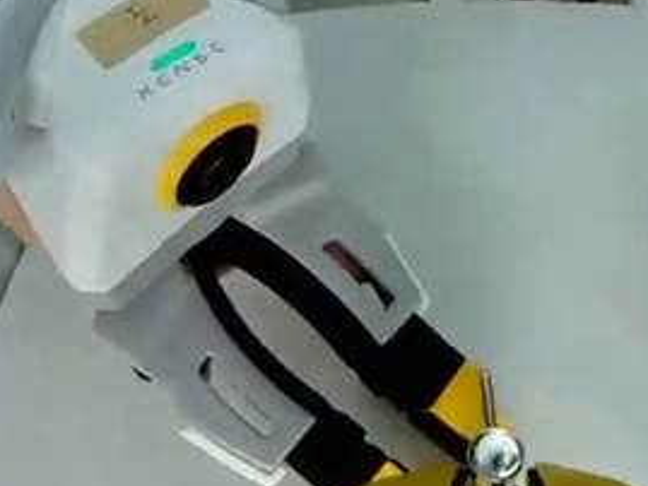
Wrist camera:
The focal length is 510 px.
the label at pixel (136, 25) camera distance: 8.6 centimeters.
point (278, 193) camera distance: 15.0 centimeters.
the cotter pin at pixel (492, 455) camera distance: 10.8 centimeters.
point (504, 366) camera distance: 18.3 centimeters.
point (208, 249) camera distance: 14.6 centimeters.
